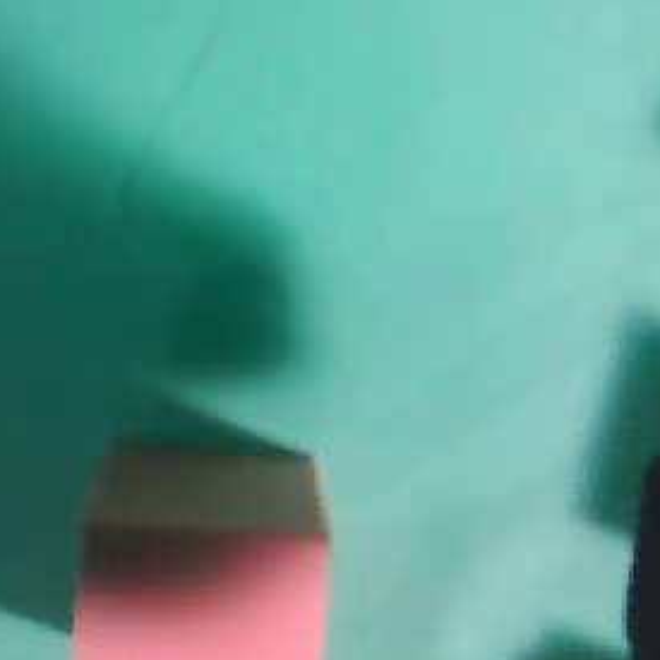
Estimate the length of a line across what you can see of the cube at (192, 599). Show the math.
True size ≈ 2.8 cm
Opposite edges: (78, 588), (326, 613)
Apparent size = √((326 - 78)² + (613 - 588)²) = 249 px
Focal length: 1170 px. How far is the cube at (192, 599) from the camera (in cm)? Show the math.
Depth = focal length · true size / apparent size = 1170 · 2.8 / 249 = 13.2 cm
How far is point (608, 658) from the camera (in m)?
0.112
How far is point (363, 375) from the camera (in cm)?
17.1
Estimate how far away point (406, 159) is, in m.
0.167
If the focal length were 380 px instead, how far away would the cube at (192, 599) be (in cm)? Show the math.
Depth = focal length · true size / apparent size = 380 · 2.8 / 249 = 4.3 cm
